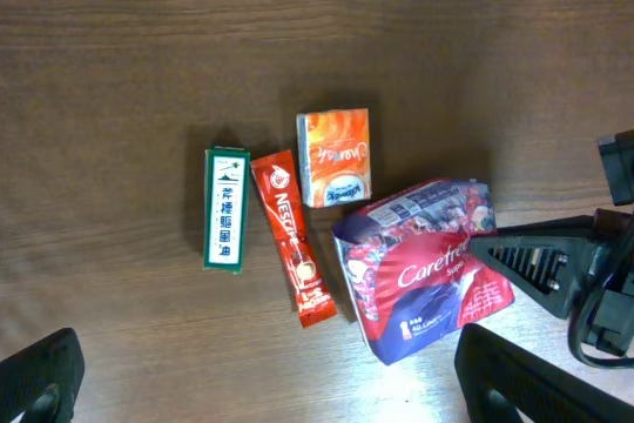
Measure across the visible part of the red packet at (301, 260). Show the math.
True span ≈ 15.6 cm
Endpoints: (269, 155), (320, 321)
Apparent span = √((320 - 269)² + (321 - 155)²) = 174 px
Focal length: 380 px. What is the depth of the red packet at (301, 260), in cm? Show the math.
Distance from the camera = focal length · true span / apparent span = 380 · 15.6 / 174 = 34.1 cm
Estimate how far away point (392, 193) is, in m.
0.343
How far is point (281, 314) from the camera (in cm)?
35.0
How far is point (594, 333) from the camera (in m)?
0.242
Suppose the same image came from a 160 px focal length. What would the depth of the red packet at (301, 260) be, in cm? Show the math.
Distance from the camera = focal length · true span / apparent span = 160 · 15.6 / 174 = 14.3 cm
